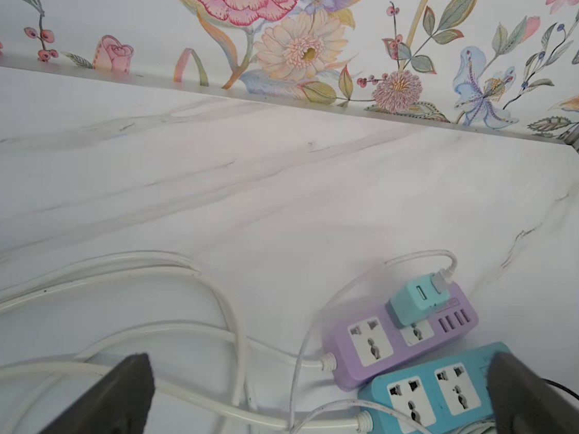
Before I go further, how long is the plug @ <424, 294>? (in centimetres) 5.5 centimeters
Measure the purple power strip @ <369, 344> to the plug @ <424, 294>, straight line. (in centimetres) 6.4 centimeters
